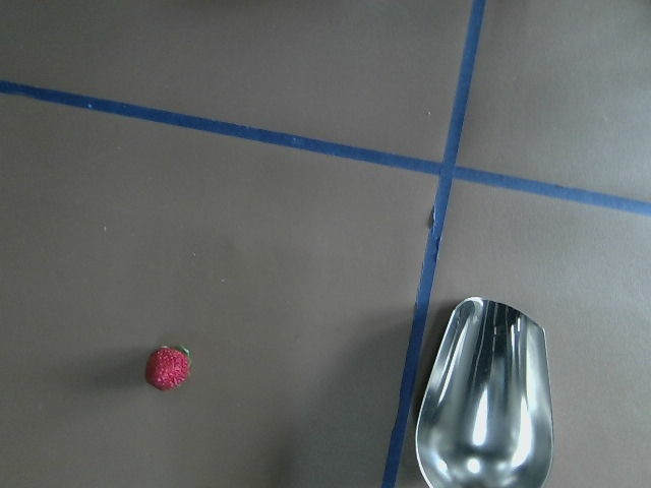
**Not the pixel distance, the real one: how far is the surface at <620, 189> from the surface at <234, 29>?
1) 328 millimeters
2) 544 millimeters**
1

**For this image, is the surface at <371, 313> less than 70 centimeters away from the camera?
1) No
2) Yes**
2

